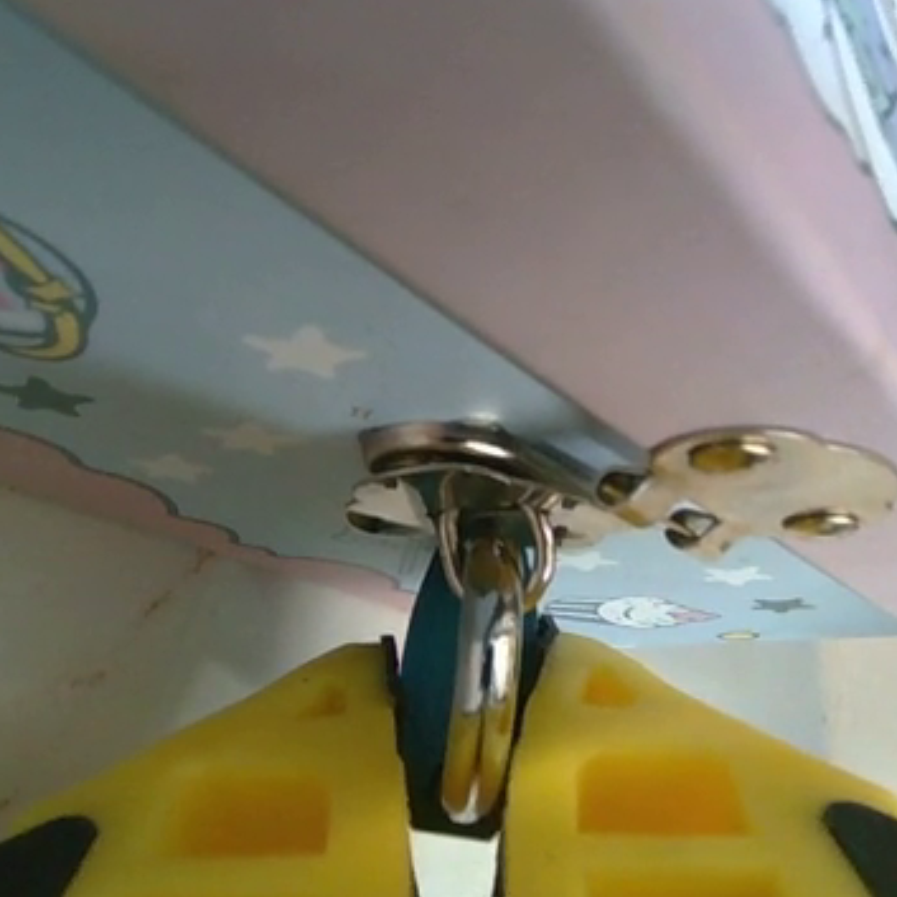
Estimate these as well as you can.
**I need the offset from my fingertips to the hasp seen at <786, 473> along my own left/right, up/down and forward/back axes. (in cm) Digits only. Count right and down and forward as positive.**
(2.2, -3.4, -1.3)

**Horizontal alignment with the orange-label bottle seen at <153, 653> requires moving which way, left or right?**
Not found.

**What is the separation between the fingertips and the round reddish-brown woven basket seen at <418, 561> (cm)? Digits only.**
Not in this picture.

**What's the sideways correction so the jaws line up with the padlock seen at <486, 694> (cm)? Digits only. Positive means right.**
0.2

